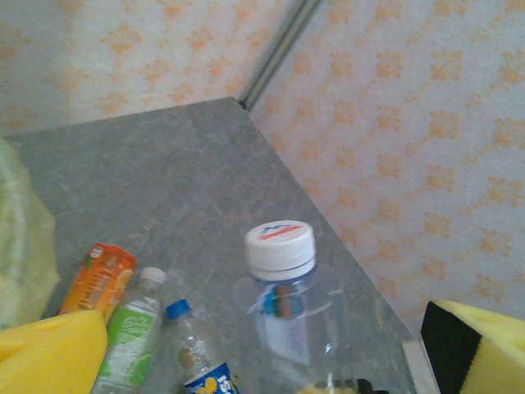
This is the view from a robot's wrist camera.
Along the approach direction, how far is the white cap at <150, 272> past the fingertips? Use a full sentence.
To be level with the white cap at <150, 272>, the gripper must still advance 10.7 inches.
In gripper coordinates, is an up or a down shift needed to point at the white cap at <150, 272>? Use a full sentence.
To aim directly at the white cap at <150, 272>, the end effector must shift, in its own frame, down.
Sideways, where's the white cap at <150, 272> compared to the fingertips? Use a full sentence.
The left/right gap between the gripper fingers and the white cap at <150, 272> measures 5.9 inches to the left.
